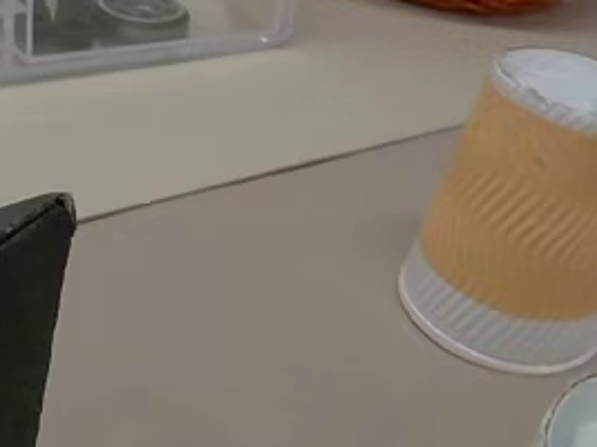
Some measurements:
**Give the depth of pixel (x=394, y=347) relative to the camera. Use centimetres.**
27.7 cm

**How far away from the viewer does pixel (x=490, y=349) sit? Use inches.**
10.9 in

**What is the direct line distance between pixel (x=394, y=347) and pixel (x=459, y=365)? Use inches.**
0.8 in

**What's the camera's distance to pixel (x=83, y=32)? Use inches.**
15.5 in

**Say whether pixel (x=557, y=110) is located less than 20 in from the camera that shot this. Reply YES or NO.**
YES

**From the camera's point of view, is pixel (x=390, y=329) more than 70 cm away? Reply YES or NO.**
NO

